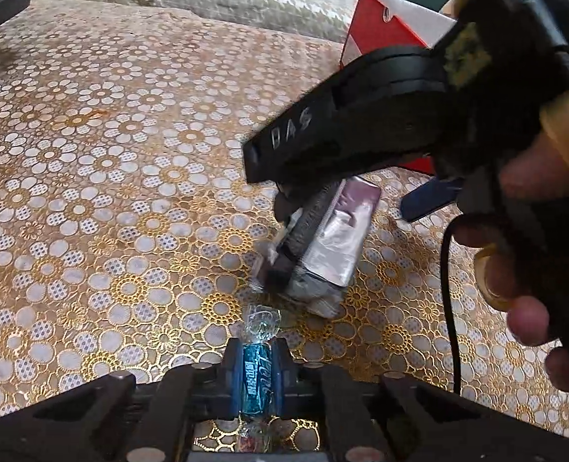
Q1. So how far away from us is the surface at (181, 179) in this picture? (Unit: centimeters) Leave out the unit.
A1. 23.6

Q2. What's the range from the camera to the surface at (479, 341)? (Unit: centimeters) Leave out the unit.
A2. 20.8

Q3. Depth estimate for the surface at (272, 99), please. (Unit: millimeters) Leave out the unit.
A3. 330

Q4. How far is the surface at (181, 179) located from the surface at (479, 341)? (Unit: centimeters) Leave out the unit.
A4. 22.0

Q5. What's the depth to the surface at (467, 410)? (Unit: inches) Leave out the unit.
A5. 2.8

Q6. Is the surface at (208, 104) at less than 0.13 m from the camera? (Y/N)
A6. N.

